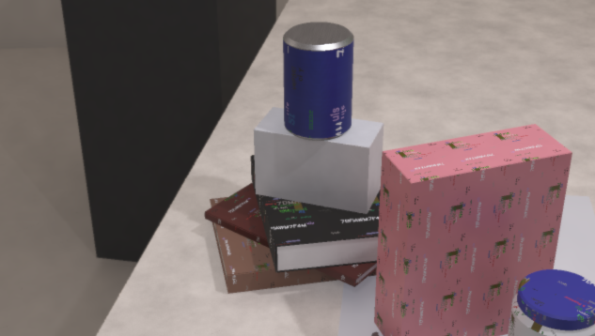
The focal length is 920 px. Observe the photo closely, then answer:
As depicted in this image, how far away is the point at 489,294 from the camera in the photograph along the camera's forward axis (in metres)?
0.905

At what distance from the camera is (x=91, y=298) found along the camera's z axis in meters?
2.415

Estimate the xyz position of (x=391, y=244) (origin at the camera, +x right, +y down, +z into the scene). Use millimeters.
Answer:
(89, 73, 874)

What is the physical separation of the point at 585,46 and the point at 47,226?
5.628ft

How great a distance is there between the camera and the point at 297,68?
94.4 centimetres

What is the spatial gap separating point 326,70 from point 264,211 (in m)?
0.187

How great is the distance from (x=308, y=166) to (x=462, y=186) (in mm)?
226

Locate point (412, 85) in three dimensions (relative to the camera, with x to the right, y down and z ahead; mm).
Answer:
(183, -132, 1473)

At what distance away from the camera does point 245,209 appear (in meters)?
1.086

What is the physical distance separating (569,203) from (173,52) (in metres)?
1.272

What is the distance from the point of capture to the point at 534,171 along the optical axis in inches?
33.39

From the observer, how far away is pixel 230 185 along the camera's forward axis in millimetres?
1205

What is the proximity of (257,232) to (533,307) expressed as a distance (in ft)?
1.148

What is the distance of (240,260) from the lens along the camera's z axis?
39.85 inches

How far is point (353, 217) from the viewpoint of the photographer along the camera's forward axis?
100.7cm

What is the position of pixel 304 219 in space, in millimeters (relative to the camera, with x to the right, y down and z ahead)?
(7, 56, 1004)

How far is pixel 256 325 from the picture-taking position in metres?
0.956
